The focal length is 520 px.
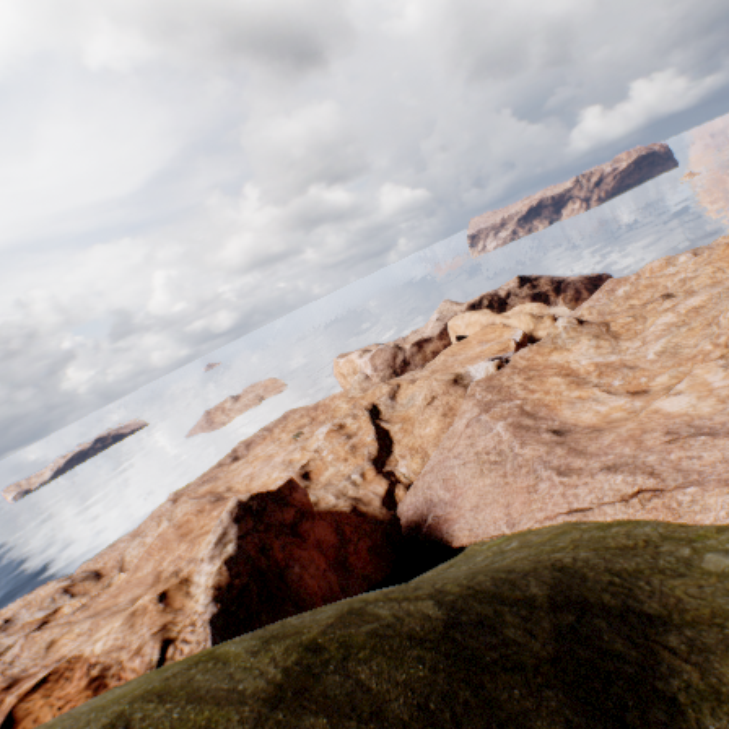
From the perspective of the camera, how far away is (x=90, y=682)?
60.6ft

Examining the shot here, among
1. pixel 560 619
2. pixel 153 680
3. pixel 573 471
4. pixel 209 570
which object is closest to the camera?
pixel 153 680

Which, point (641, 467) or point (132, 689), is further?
point (641, 467)

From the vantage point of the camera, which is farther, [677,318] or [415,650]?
[677,318]

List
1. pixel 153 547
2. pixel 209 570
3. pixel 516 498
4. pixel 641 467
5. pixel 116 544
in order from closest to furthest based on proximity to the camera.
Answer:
1. pixel 209 570
2. pixel 641 467
3. pixel 516 498
4. pixel 153 547
5. pixel 116 544

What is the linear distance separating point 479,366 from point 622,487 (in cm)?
2735

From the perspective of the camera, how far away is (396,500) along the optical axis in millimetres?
39986

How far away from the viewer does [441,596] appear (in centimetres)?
1362

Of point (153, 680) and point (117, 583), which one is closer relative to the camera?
point (153, 680)

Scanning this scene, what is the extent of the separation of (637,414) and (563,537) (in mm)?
11340

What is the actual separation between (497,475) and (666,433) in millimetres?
10637

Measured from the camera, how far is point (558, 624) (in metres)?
12.1

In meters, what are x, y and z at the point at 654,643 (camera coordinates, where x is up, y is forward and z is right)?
(-6.40, 11.69, 6.71)

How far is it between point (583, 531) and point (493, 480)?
1031 cm

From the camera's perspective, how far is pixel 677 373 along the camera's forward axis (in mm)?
31835

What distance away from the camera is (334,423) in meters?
55.2

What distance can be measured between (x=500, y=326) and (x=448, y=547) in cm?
4390

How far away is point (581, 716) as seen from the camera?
9.30 metres

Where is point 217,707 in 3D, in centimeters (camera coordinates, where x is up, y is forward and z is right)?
(-556, 909, -232)

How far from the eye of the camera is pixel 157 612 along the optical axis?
784 inches

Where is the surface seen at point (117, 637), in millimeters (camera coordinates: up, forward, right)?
(-9456, 19681, -8419)

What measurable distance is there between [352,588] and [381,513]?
10.9 m

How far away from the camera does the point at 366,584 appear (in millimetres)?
28475
